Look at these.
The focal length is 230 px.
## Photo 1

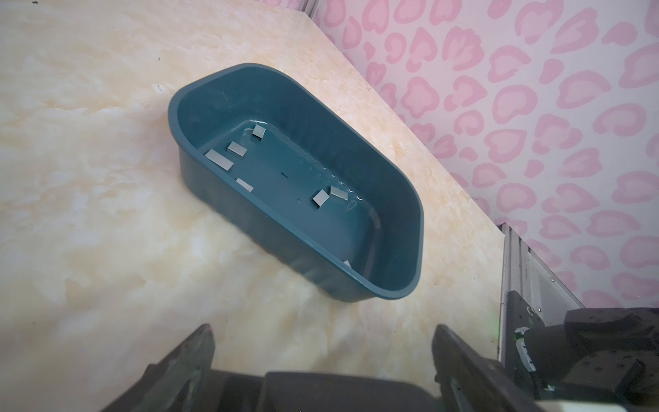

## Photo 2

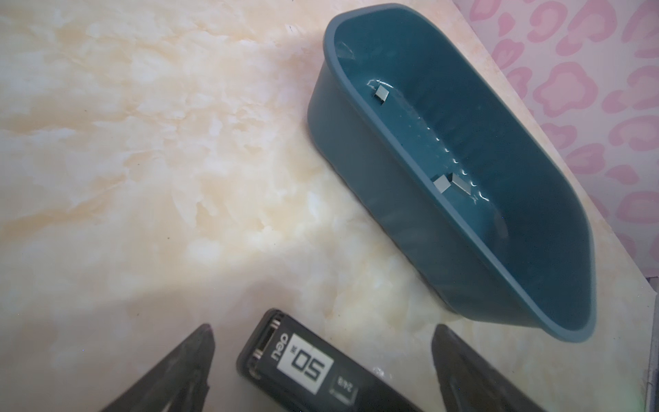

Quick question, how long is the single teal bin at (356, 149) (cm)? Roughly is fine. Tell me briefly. 23 centimeters.
